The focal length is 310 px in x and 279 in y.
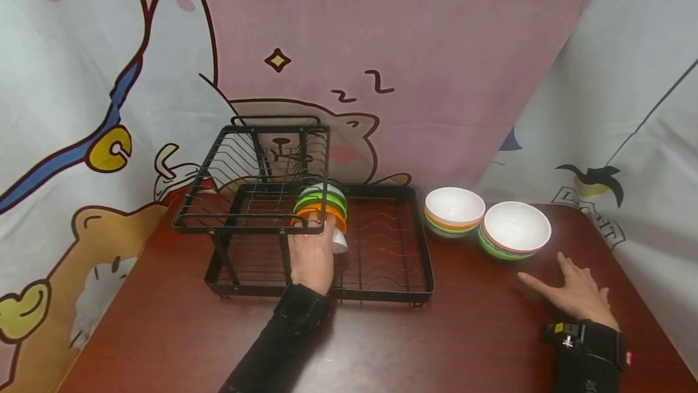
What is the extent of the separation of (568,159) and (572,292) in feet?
0.98

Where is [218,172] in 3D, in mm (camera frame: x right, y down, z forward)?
(-341, -68, 779)

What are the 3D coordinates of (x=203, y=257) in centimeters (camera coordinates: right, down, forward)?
(-31.9, 14.8, 65.0)

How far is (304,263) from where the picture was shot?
19.08 inches

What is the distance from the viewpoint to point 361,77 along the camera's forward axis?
0.51 metres

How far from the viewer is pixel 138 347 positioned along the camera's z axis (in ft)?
1.65

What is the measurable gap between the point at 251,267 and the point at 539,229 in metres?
0.57

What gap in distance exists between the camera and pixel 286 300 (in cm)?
44.8

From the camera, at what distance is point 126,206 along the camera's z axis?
584 millimetres

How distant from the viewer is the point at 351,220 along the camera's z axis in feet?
2.35

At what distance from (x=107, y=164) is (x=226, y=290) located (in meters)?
0.33

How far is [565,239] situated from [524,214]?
0.22 m

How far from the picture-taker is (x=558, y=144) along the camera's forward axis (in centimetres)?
63.8

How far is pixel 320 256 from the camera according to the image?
0.49 metres

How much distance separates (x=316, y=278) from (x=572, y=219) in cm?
64.5

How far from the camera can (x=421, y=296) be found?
0.56m

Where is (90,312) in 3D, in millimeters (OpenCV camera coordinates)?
(-492, 245, 547)

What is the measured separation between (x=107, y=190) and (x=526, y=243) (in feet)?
2.56
